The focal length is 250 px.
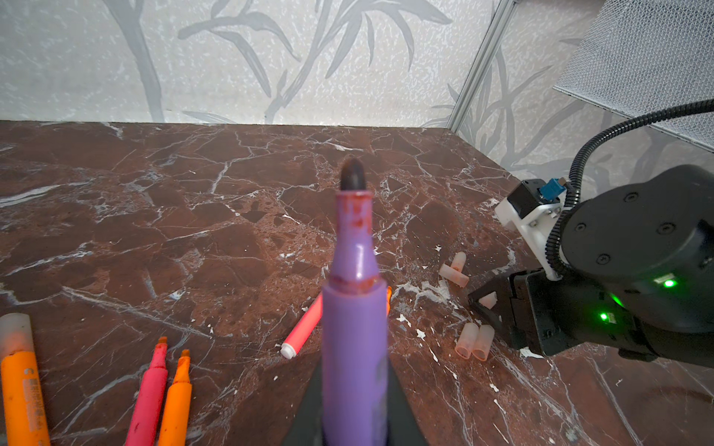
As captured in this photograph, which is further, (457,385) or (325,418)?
(457,385)

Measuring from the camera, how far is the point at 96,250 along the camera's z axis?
25.7 cm

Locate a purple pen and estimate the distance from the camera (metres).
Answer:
(354, 309), 0.055 metres

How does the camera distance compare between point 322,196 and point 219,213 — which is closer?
point 219,213

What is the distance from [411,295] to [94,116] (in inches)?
22.74

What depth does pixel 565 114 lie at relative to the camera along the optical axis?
1.991ft

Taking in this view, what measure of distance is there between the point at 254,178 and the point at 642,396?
1.822ft

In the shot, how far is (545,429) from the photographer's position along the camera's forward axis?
232 mm

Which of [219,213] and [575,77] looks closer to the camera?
[219,213]

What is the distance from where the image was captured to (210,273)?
0.266 meters

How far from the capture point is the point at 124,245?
26.7cm

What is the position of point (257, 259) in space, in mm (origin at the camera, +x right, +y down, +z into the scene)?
(-115, 41, 292)

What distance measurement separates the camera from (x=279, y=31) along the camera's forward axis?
48.7 cm

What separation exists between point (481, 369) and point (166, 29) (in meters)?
0.642

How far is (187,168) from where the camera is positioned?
0.379 metres

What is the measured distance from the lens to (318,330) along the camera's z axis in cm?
24.9

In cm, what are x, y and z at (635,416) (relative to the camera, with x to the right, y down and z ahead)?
(29.3, 19.0, 26.2)

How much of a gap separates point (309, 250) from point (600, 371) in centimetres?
36.7
